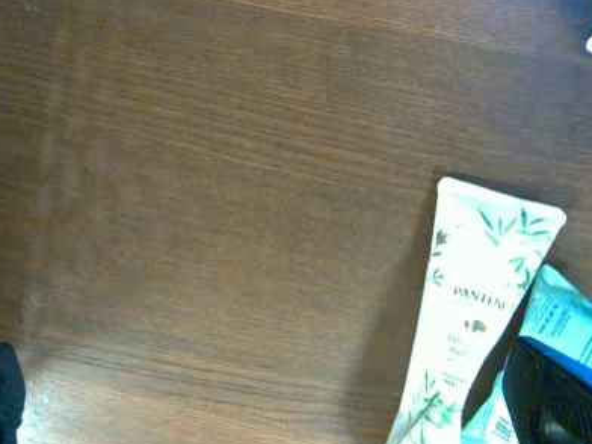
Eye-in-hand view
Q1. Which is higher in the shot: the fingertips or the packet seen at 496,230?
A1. the packet seen at 496,230

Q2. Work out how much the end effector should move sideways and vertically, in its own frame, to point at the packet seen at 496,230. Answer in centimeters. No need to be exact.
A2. right: 14 centimetres, down: 8 centimetres

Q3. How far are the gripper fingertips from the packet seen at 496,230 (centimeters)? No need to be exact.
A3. 24 centimetres

